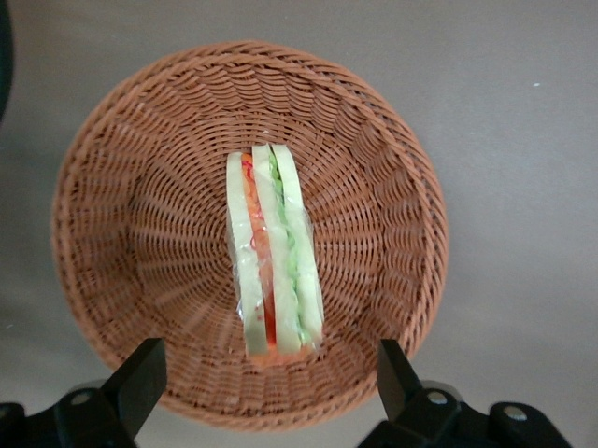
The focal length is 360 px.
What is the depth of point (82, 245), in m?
0.282
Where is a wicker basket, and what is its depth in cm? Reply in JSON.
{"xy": [121, 215], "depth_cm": 30.7}
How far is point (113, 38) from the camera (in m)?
0.293
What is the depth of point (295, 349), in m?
0.205
